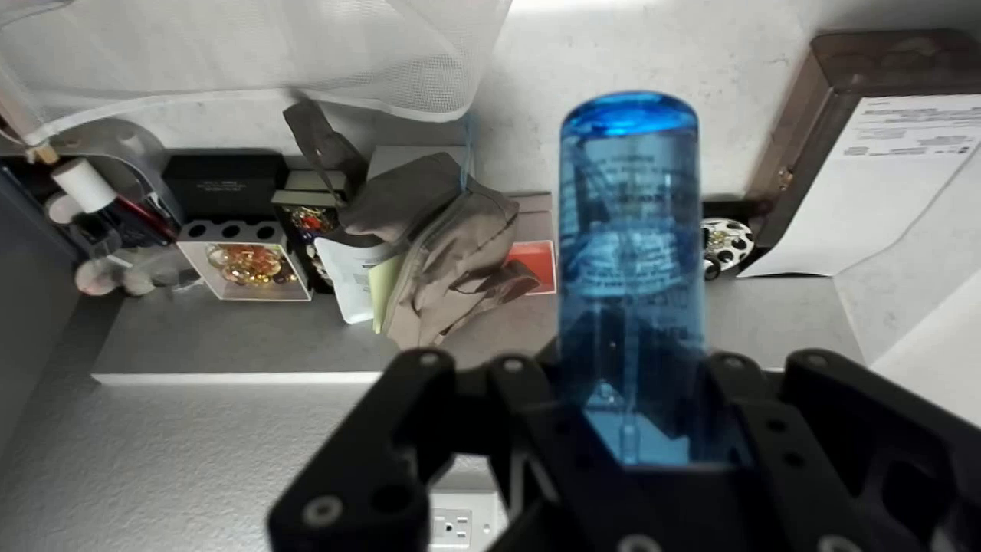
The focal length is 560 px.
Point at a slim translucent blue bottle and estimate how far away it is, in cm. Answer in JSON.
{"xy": [631, 207], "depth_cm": 12.9}
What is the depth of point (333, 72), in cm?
47.0
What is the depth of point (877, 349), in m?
0.585
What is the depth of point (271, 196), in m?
0.544
